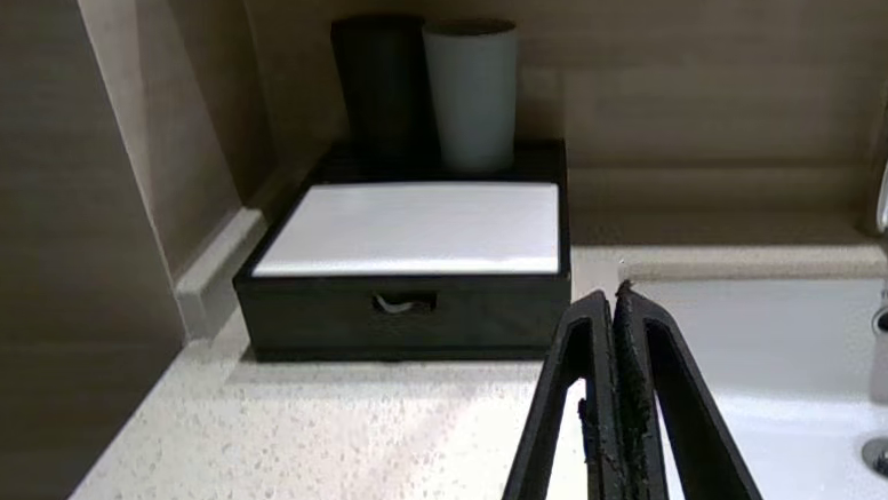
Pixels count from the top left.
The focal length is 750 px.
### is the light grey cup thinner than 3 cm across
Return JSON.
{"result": false}

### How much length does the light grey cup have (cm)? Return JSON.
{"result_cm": 12.2}

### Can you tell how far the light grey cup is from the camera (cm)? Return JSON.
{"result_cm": 54.5}

